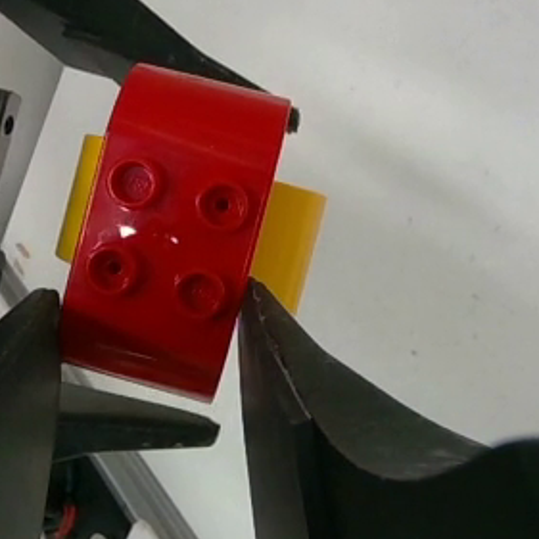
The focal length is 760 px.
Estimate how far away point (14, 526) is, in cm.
10.0
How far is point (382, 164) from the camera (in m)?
0.45
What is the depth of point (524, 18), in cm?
38.6
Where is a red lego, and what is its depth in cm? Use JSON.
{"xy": [194, 144], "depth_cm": 13.6}
